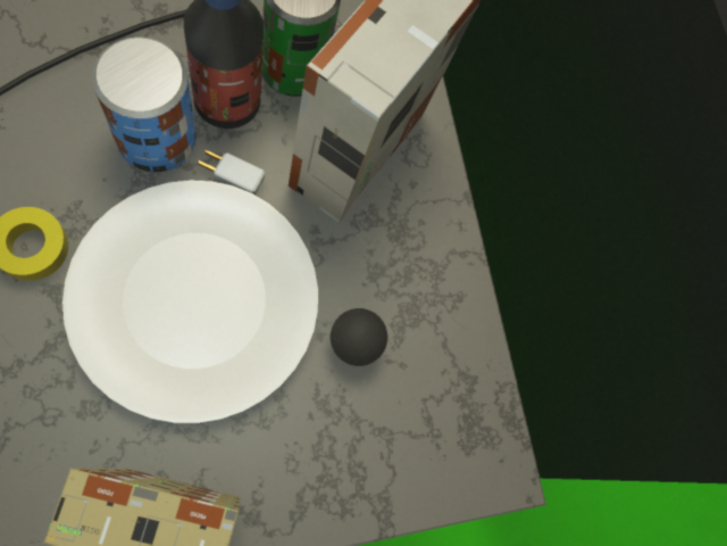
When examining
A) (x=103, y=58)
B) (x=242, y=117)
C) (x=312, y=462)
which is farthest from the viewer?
(x=242, y=117)

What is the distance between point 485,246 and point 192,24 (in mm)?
643

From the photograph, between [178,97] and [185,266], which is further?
[185,266]

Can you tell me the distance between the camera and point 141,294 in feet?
1.929

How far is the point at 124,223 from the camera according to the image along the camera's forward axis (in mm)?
594

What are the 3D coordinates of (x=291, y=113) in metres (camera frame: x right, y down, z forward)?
(-0.072, -0.159, 0.667)

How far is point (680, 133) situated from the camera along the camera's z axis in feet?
1.974

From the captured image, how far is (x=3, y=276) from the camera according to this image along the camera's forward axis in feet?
1.890

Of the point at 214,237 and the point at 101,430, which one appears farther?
the point at 214,237

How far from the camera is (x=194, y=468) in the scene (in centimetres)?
55.9

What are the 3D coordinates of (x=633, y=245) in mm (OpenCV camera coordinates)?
(275, -28, 690)

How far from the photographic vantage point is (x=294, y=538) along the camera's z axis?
558 millimetres

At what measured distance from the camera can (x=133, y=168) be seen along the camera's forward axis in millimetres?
623

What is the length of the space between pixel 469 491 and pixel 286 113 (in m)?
0.398

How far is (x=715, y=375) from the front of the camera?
1.969ft

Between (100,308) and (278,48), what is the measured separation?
0.912ft

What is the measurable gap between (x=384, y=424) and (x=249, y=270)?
7.29 inches
